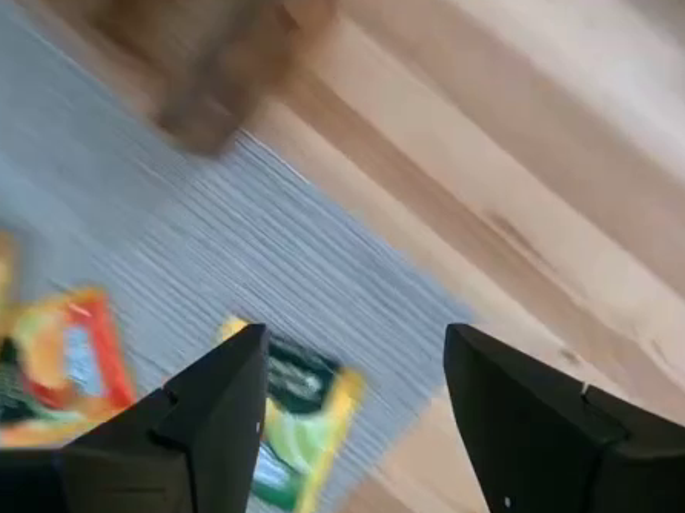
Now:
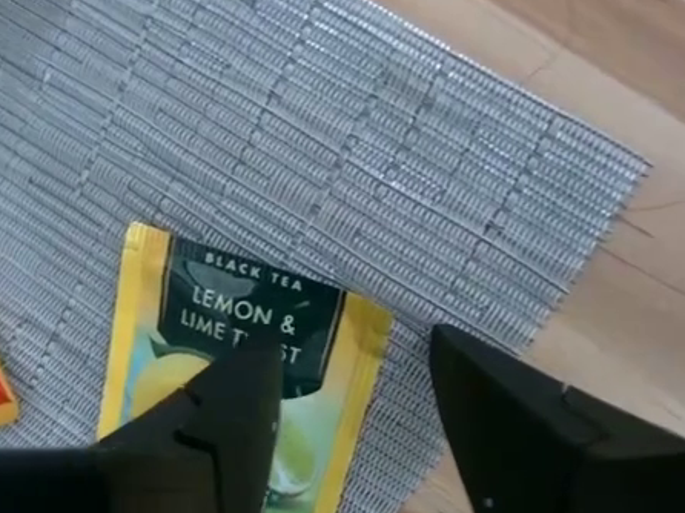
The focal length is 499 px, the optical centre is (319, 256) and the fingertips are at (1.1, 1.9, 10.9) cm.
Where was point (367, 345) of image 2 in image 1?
[351, 394]
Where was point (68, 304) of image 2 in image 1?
[181, 356]
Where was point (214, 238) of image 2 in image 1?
[277, 332]
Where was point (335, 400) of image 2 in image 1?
[330, 420]
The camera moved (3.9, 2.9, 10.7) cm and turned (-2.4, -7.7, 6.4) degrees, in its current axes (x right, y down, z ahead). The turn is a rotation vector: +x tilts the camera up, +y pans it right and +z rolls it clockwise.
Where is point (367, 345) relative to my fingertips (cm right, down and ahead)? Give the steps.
Same point in image 1: (351, 394)
Lens distortion: small
With the camera's turn undone = (351, 394) rotated by (2.4, 7.7, -6.4) degrees = (433, 366)
Parallax in x = 433 - 367 = 66 px
Pixels from centre = 433 - 319 = 114 px
Depth = (focal length * move right - pixels from centre * move ahead) / parallax = (499 * 3.9 - 114 * 10.7) / 66 = (1946.1 - 1219.8) / 66 = 726.3 / 66 = 11.0 cm
Right of the camera = (x - centre x) * depth / focal length = (367 - 319) * 11.0 / 499 = 1.1 cm
Down from the camera = (y - centre y) * depth / focal length = (345 - 256) * 11.0 / 499 = 2.0 cm
From the fingertips = (right, down, depth) - fingertips = (1.1, 2.0, 11.0) - (1.1, 1.9, 10.9) = (0.0, 0.1, 0.1) cm
If I closed now, would that point be between the fingertips? yes
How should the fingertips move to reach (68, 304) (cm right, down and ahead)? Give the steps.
Same point in image 1: (181, 356)
Lens distortion: small
With the camera's turn undone = (181, 356) rotated by (2.4, 7.7, -6.4) degrees = (262, 343)
Parallax in x = 262 - 68 = 194 px
Pixels from centre = 262 - 319 = -57 px
Depth = (focal length * move right - pixels from centre * move ahead) / parallax = (499 * 3.9 - (-57) * 10.7) / 194 = (1946.1 - (-609.9)) / 194 = 2556 / 194 = 13.2 cm
Right of the camera = (x - centre x) * depth / focal length = (68 - 319) * 13.2 / 499 = -6.6 cm
Down from the camera = (y - centre y) * depth / focal length = (304 - 256) * 13.2 / 499 = 1.3 cm
From the fingertips = (right, down, depth) - fingertips = (-6.6, 1.3, 13.2) - (1.1, 1.9, 10.9) = (-7.7, -0.6, 2.3) cm
If I closed now, would that point be between the fingertips? no
